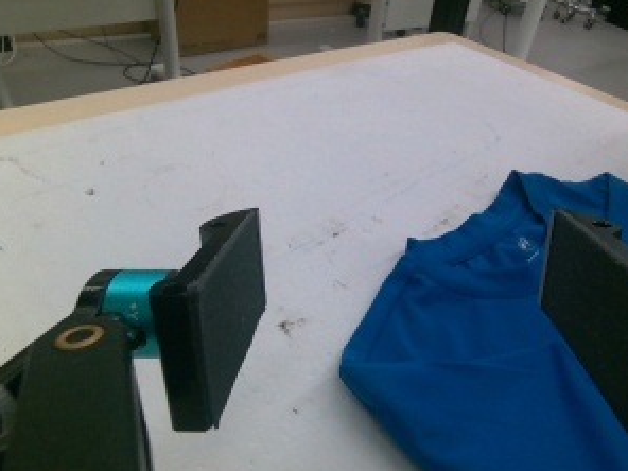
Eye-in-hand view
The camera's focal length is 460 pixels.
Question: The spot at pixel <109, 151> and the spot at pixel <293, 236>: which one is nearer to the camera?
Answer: spot at pixel <293, 236>

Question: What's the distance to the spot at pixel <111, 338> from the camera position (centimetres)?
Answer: 7.0

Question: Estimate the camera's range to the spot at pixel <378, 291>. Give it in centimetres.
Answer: 23.5

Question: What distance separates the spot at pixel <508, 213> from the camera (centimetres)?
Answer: 30.3

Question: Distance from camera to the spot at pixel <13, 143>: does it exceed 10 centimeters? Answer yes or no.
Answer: yes

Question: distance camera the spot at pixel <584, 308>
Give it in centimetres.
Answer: 8.7

